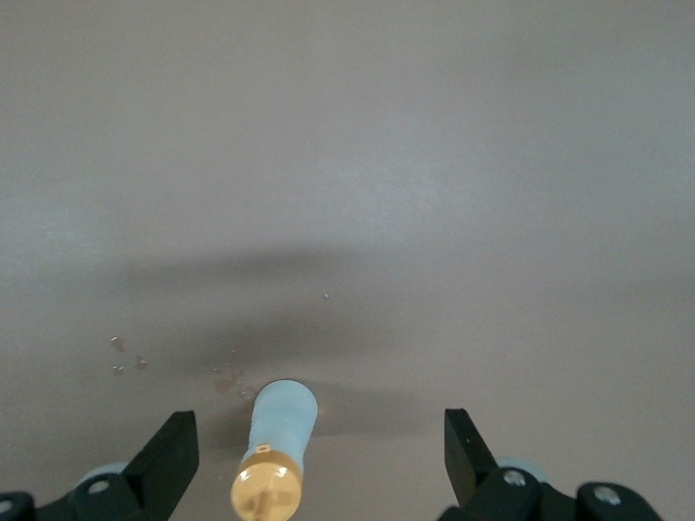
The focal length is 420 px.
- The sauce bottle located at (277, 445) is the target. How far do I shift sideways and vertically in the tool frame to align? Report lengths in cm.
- 4.8 cm left and 11.4 cm down
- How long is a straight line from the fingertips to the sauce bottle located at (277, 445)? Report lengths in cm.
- 21.3 cm
